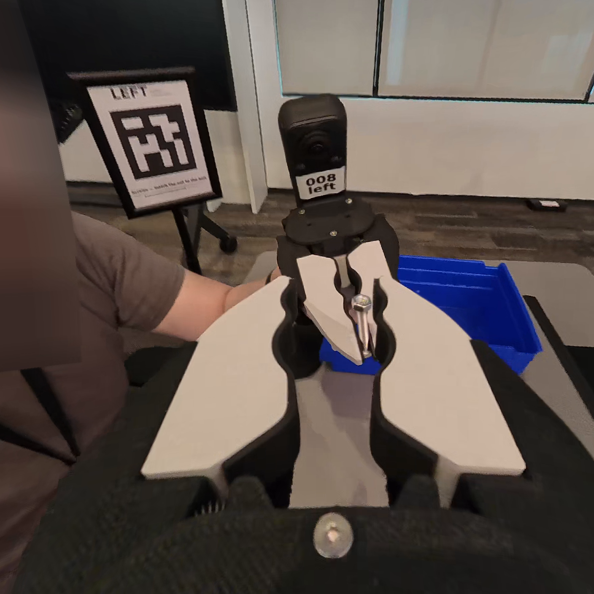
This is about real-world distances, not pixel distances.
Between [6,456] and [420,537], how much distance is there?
44.7 centimetres

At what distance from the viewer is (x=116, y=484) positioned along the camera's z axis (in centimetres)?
6.5

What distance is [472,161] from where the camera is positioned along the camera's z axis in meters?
2.610

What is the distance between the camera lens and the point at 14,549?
1.137 feet

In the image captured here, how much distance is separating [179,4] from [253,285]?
1.173m

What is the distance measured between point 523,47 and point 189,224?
8.381 ft

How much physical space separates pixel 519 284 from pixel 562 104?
2.581 m

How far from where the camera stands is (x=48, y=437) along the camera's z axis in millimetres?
407

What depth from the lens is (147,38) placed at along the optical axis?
1.241 m

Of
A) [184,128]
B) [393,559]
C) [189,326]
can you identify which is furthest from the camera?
[184,128]

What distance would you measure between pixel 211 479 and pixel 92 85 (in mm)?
924

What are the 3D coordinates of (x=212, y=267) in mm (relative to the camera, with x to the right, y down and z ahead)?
(-498, -180, 2174)

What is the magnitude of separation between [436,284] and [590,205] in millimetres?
3104

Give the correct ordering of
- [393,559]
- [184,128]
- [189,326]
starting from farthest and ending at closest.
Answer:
[184,128] → [189,326] → [393,559]

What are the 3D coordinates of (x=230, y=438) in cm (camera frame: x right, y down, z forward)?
(-1.3, 2.9, 7.1)

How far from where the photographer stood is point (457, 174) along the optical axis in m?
2.689

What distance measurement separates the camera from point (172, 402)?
80 mm

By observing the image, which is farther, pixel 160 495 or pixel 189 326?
pixel 189 326

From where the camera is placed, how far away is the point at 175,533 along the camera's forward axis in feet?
0.174

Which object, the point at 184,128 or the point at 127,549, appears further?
the point at 184,128

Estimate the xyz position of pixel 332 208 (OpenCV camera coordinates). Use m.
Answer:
(0.031, -0.073, 0.279)

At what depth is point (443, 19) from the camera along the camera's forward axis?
2.207m

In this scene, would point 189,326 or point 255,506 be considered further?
point 189,326
